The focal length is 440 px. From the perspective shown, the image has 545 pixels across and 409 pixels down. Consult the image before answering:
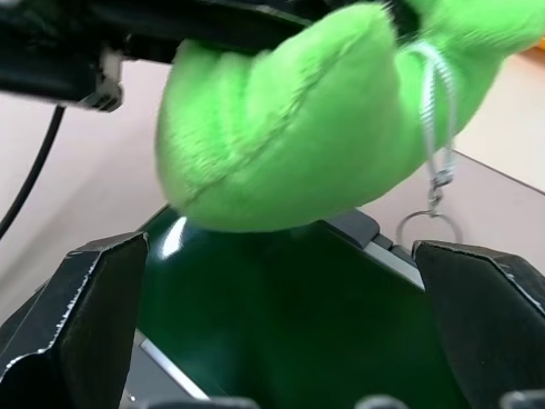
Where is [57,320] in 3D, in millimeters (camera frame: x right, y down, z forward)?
(-30, 16, 58)

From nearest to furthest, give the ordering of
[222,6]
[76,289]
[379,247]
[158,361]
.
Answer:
[76,289]
[222,6]
[158,361]
[379,247]

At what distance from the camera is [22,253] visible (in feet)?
0.761

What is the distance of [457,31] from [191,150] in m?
0.061

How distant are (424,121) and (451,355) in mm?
49

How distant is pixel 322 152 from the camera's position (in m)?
0.086

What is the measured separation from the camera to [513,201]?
0.259 m

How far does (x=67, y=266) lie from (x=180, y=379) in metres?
0.094

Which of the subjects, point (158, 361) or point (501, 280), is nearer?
point (501, 280)

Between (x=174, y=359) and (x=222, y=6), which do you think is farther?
(x=174, y=359)

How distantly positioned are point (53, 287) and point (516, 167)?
0.915 feet

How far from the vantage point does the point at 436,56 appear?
9.5cm

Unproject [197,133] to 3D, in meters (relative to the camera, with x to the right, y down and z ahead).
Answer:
(-0.015, -0.014, 0.089)

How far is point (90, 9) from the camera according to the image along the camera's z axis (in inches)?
3.31

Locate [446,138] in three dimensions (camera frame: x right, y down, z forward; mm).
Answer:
(41, -16, 106)

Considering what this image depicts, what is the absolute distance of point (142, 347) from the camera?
157mm

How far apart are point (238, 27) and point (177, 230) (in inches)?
4.59

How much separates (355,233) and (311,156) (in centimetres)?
10.1

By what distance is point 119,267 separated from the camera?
7.9 cm

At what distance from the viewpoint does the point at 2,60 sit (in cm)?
8.9

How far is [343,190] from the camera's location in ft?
0.319

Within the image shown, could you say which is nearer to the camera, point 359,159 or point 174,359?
point 359,159

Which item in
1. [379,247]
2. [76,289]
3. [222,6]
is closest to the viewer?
[76,289]
